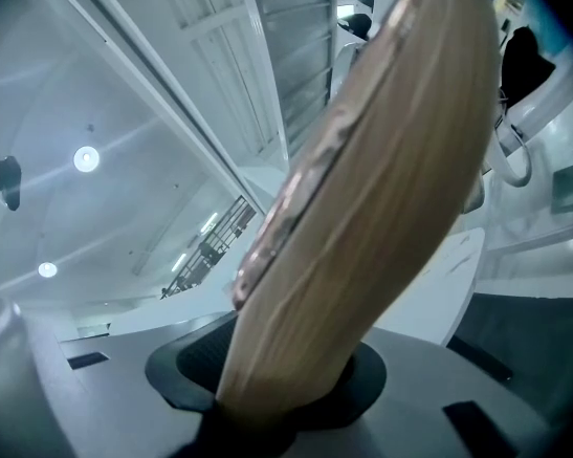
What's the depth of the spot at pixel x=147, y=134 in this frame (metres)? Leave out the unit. 2.37
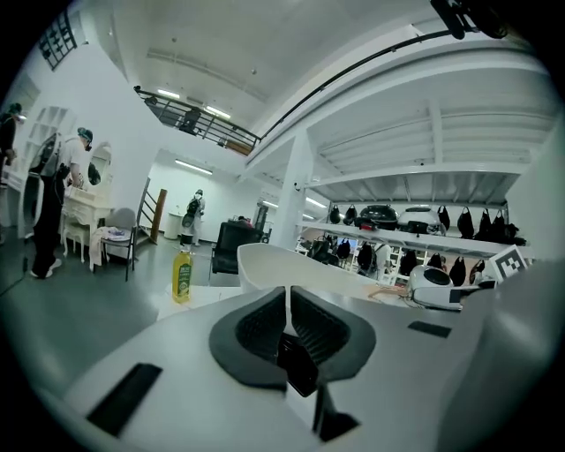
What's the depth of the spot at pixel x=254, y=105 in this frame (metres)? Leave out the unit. 3.17
